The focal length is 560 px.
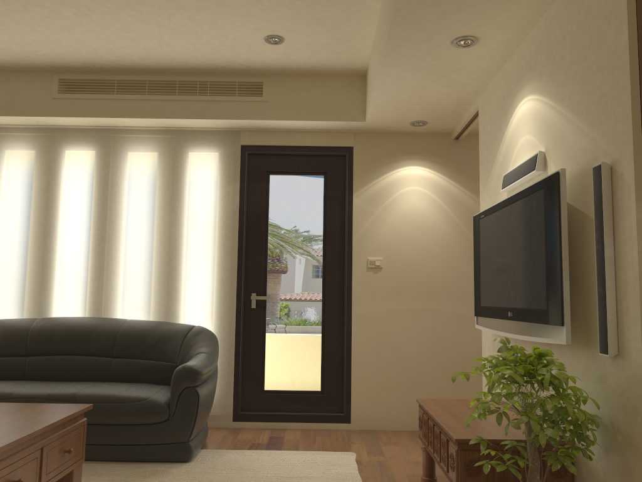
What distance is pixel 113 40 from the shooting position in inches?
164

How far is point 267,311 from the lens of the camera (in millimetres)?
4899

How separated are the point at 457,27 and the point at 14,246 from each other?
4.08 meters

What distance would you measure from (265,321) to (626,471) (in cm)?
324

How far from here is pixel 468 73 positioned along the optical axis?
3670mm

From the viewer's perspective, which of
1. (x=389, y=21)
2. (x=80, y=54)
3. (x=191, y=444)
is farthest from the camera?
(x=80, y=54)

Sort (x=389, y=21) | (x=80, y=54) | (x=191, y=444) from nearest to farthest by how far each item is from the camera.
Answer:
(x=389, y=21), (x=191, y=444), (x=80, y=54)

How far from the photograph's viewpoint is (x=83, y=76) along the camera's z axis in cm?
474

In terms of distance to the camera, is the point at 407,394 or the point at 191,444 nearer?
the point at 191,444

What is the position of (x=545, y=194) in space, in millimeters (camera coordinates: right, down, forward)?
(1036, -212, 2563)

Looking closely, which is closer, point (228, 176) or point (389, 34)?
point (389, 34)

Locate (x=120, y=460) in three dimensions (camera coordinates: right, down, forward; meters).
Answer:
(-1.34, 1.46, 3.71)

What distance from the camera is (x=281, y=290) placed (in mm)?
4917

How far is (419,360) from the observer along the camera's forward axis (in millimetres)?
4802

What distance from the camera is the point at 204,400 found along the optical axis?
3.86m

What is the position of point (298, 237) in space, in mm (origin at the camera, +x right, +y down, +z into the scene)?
(-199, -31, 4965)

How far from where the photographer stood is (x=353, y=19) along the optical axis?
12.4ft

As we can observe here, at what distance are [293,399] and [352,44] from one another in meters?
2.94

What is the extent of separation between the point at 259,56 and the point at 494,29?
197 cm

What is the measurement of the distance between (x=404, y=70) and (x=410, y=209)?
1562 mm

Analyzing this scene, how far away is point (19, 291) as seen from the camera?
15.9ft

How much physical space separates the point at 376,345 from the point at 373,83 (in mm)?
2194
